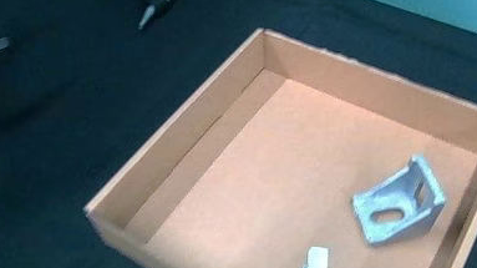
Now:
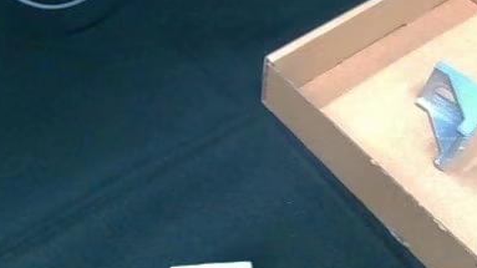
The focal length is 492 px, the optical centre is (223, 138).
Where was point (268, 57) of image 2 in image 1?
[86, 208]
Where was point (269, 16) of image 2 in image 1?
[98, 147]
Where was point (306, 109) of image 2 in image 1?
[132, 247]
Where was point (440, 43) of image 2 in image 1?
[254, 124]
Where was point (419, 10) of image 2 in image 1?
[228, 100]
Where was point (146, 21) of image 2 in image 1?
out of view
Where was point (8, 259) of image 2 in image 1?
out of view
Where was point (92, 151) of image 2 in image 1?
out of view
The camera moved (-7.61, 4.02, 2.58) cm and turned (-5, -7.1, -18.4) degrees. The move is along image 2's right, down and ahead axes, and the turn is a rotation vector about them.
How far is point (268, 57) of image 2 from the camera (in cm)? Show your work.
Match in image 1: (86, 208)
Lens distortion: small
Without the rotation = (86, 208) rotated by (5, 7.1, 18.4) degrees = (142, 128)
Disparity in x = 142 - 268 = -126 px
Pixels from centre = 142 - 223 = -81 px
Depth = (focal length × move right - pixels from centre × move ahead) / disparity = (492 × (-7.61) - (-81) × 2.58) / (-126) = (-3744.12 - (-208.98)) / (-126) = -3535.14 / (-126) = 28.1 cm
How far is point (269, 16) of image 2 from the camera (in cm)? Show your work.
Match in image 1: (98, 147)
Lens distortion: small
Without the rotation = (98, 147) rotated by (5, 7.1, 18.4) degrees = (170, 75)
Disparity in x = 170 - 269 = -99 px
Pixels from centre = 170 - 223 = -53 px
Depth = (focal length × move right - pixels from centre × move ahead) / disparity = (492 × (-7.61) - (-53) × 2.58) / (-99) = (-3744.12 - (-136.74)) / (-99) = -3607.38 / (-99) = 36.4 cm
